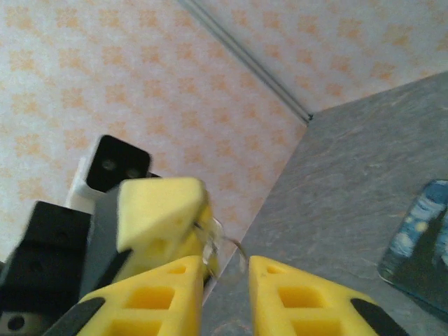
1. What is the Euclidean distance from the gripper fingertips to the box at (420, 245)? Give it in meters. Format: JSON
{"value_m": 0.268}
